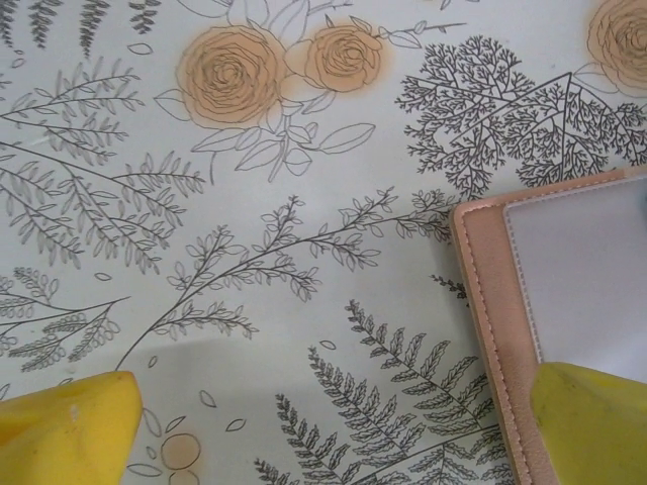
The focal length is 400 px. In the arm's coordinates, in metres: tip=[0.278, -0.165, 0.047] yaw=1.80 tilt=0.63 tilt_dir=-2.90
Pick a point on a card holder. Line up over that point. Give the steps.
Card holder: pixel (553, 255)
Where the gripper would land: (335, 367)
Error right in the picture ≈ 0.070 m
Error up in the picture ≈ 0.034 m
Picture right, in the arm's axes = (cos(yaw), sin(yaw)) = (cos(1.80), sin(1.80)) = (-0.227, 0.974)
Picture up, in the arm's axes = (-sin(yaw), cos(yaw)) = (-0.974, -0.227)
Move = error right × picture right + error up × picture up = 0.070 × (-0.227, 0.974) + 0.034 × (-0.974, -0.227) = (-0.049, 0.060) m
Goal = tip + move = (0.278, -0.165) + (-0.049, 0.060) = (0.229, -0.105) m
Length of the move = √((-0.049)² + 0.060²) = 0.077 m
Lined up already (within 0.02 m)? 0.077 ≥ 0.02, so no
